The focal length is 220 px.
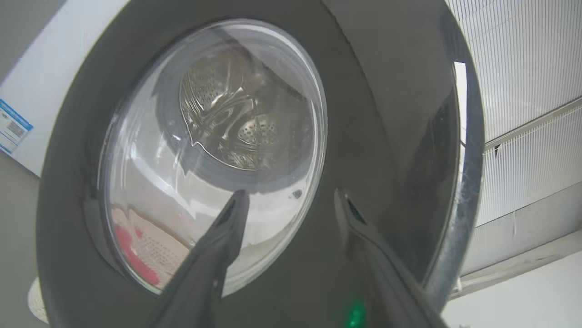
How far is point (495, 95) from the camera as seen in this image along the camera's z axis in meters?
1.397
